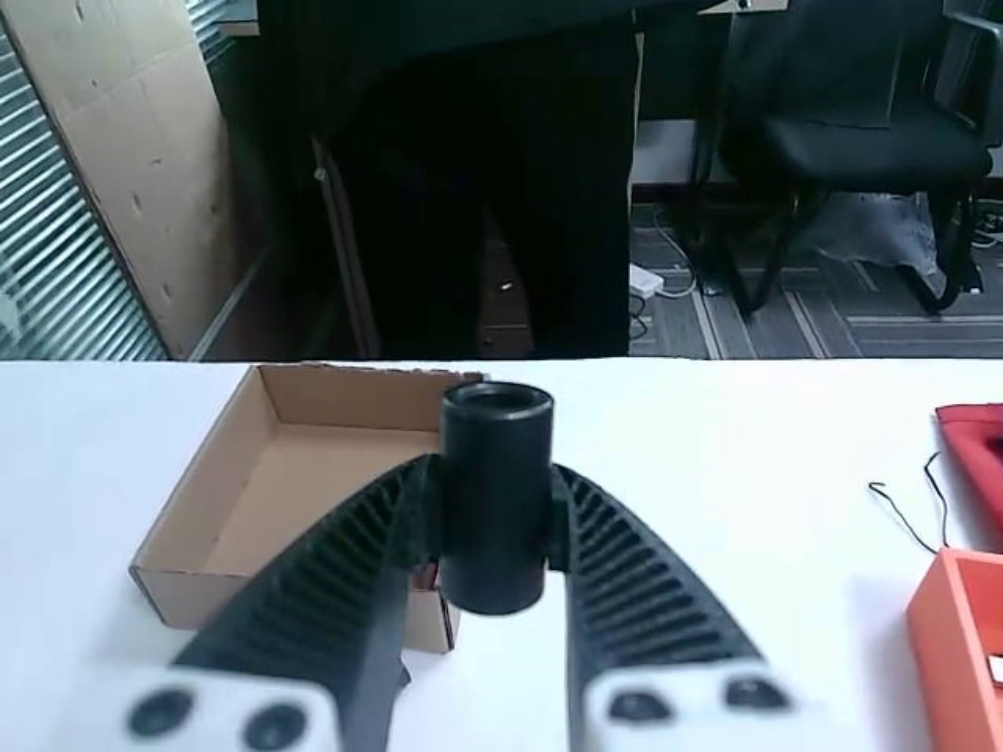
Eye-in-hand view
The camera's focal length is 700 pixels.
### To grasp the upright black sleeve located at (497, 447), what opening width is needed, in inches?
About 0.8 in, judging by the image.

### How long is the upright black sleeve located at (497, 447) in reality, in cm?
About 4.3 cm.

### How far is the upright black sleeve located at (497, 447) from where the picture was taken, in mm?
It's roughly 117 mm from the lens.

